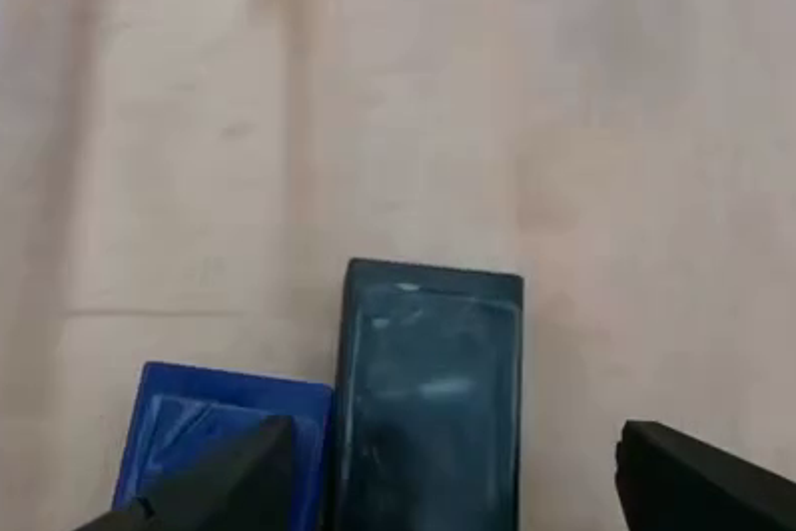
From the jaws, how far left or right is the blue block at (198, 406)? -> 4.1cm to the left
